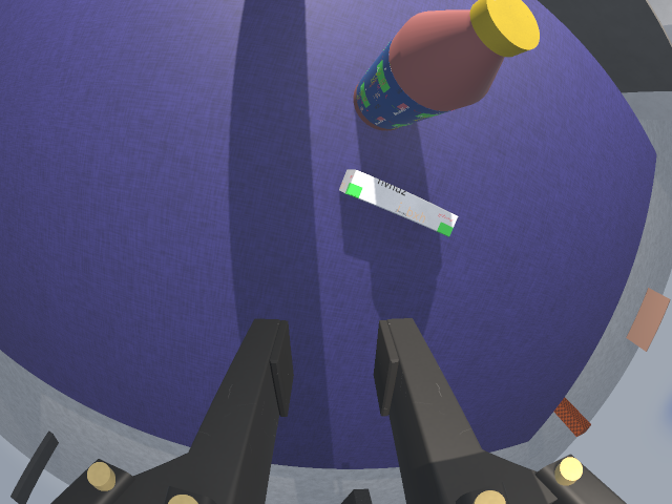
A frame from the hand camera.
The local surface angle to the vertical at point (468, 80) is 26°.
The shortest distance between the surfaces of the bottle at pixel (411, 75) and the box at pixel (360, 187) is 49 mm.
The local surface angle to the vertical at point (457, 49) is 26°.
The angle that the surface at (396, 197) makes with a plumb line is 90°.
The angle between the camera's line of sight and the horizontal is 71°.
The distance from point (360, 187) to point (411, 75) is 112 mm.
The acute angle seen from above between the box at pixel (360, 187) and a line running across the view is 21°.
